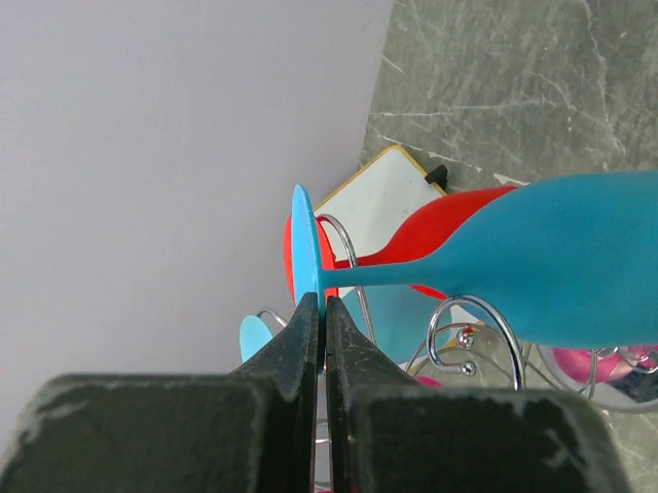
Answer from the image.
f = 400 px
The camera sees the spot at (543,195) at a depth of 156 mm.
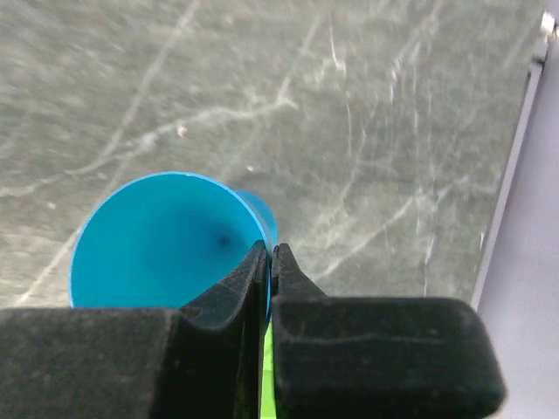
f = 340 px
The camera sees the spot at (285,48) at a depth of 344 mm.
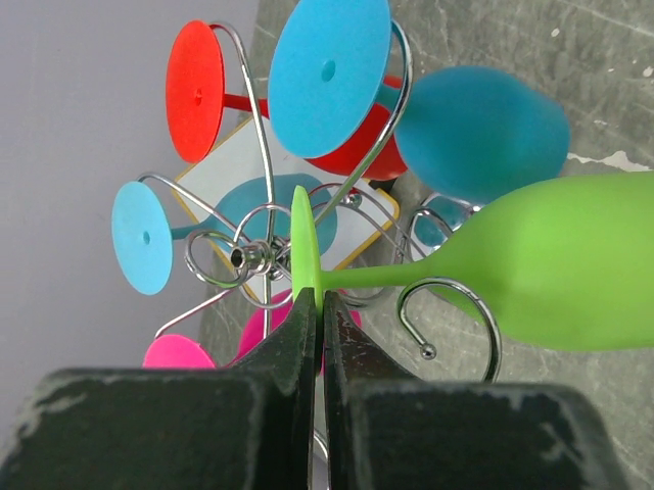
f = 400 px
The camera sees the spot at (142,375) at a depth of 35 mm.
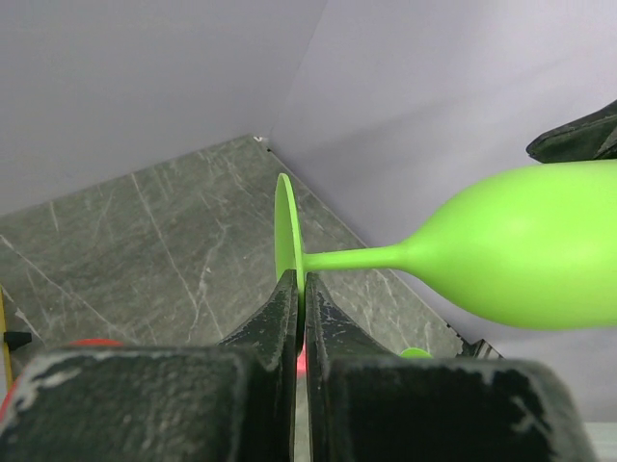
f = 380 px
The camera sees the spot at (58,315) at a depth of 531 mm.
